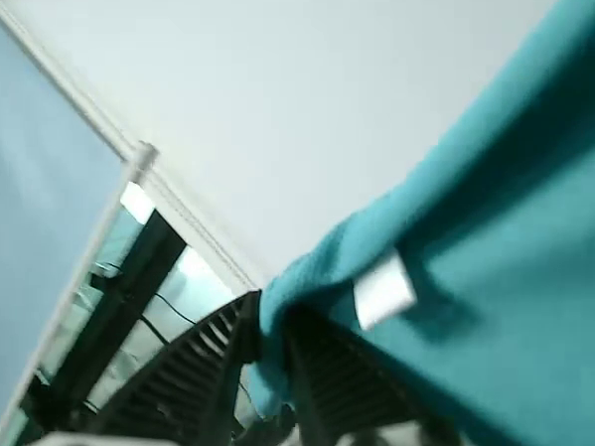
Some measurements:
Estimate depth: the spot at pixel (43, 230). Report lengths in cm. Answer in JSON.
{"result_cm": 89.2}

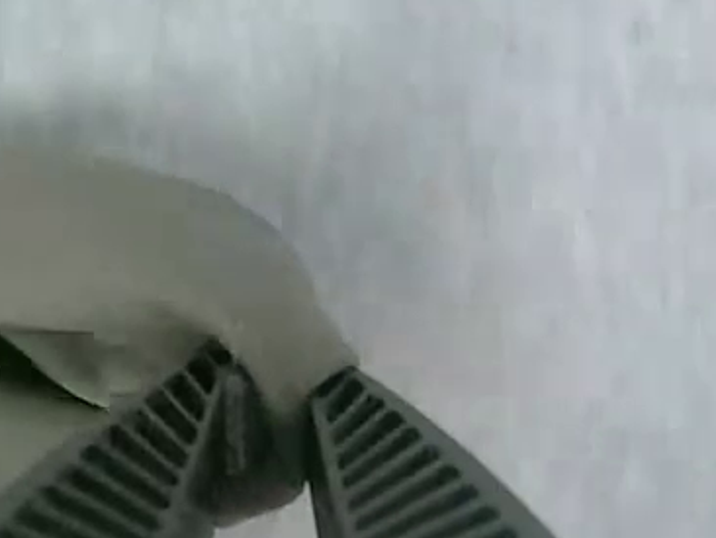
Estimate depth: the spot at pixel (705, 374). Report lengths in cm. Answer in JSON.
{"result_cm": 42.9}

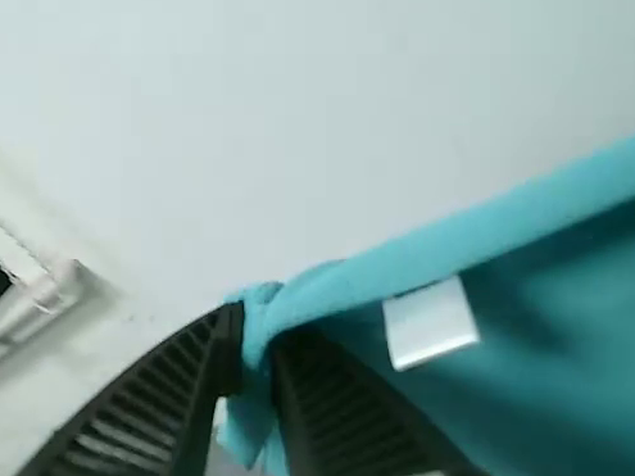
Estimate depth: the spot at pixel (122, 232). Report lengths in cm. Answer in JSON.
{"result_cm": 54.5}

